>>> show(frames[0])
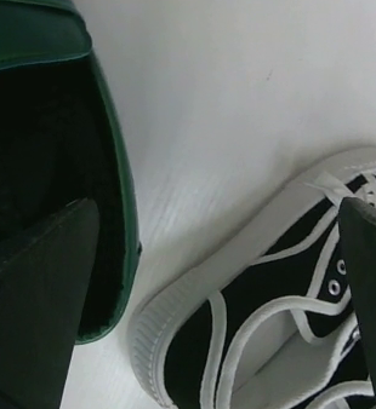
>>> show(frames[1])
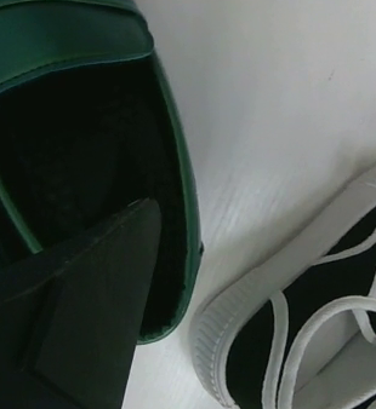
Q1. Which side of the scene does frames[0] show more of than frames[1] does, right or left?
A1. right

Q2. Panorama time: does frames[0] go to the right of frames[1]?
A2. yes

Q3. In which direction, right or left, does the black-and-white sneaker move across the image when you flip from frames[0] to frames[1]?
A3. right

